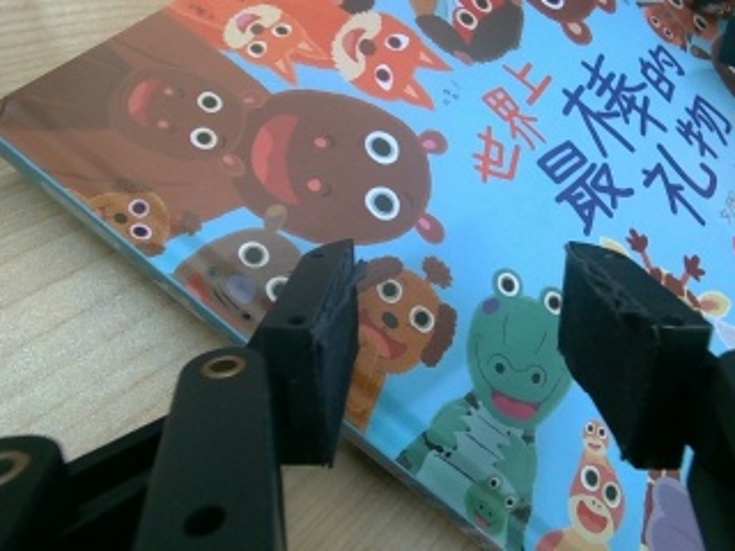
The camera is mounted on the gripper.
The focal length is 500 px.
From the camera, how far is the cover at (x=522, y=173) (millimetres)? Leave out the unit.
139

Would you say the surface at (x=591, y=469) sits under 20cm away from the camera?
Yes.

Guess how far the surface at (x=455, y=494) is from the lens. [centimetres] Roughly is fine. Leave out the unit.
11

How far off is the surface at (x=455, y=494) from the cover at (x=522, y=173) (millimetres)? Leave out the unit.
87

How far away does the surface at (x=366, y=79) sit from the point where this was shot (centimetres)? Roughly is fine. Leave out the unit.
13

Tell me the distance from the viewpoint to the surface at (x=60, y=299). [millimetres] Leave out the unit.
116

